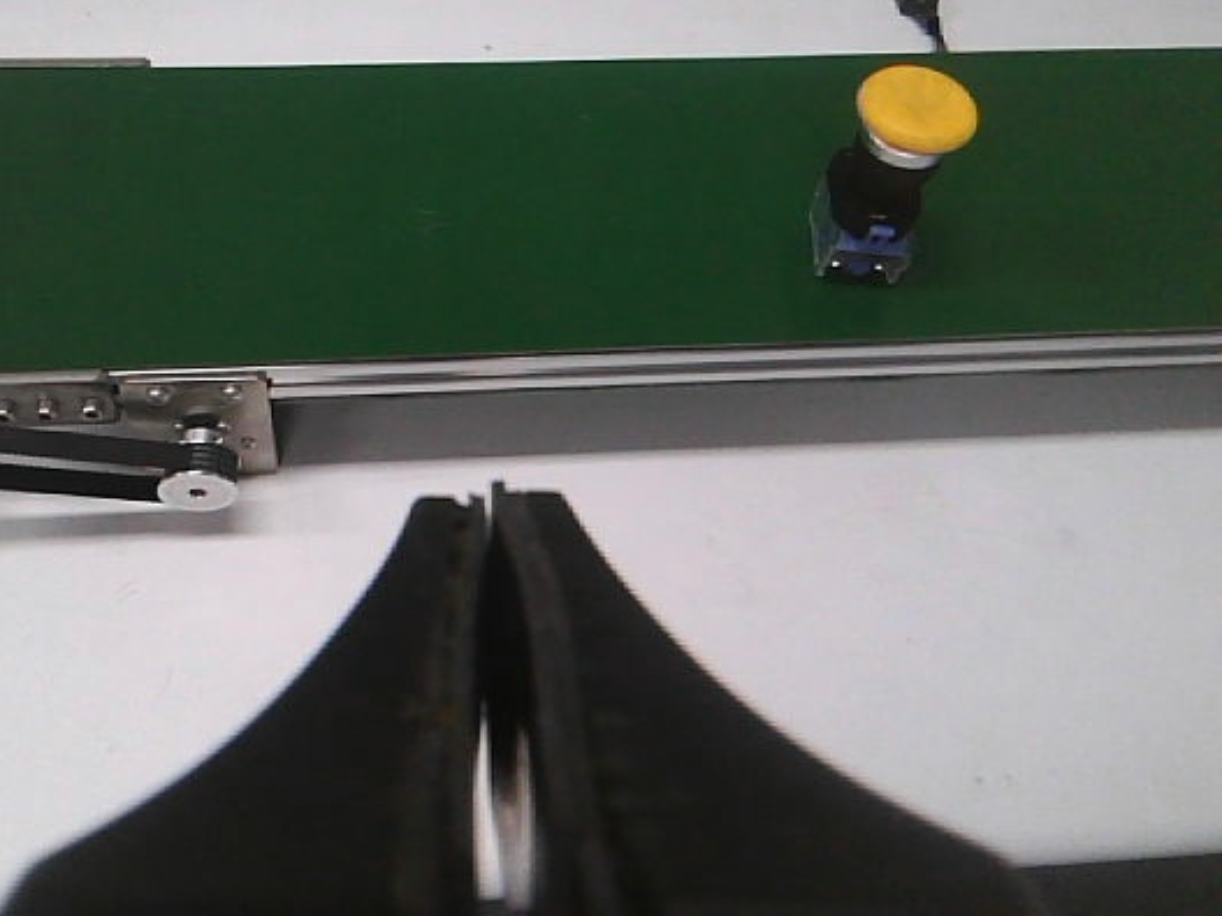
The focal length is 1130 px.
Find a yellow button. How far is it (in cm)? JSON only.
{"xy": [914, 110], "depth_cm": 37.5}
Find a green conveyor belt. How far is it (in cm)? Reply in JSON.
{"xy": [311, 214], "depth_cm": 42.7}
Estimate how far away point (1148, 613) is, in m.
0.42
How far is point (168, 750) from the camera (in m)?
0.38
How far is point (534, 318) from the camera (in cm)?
40.3
